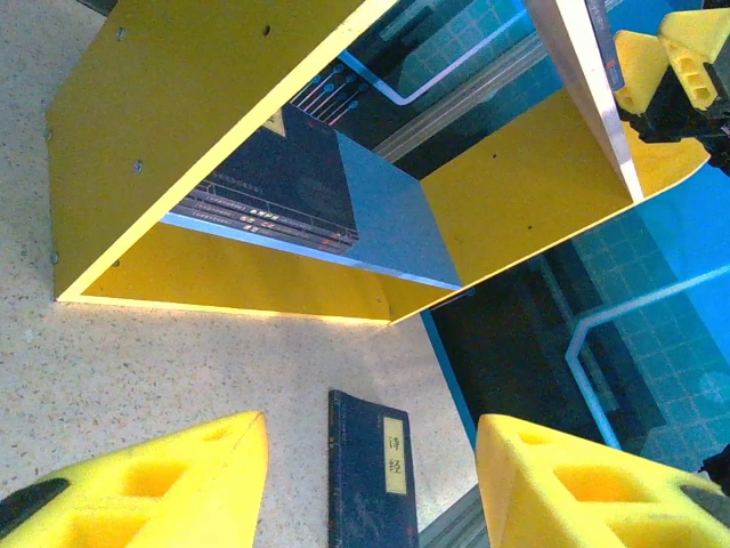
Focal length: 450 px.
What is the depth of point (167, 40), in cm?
29.5
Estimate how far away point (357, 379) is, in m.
0.613
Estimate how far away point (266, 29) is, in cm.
23.5
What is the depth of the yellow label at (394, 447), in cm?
57.0
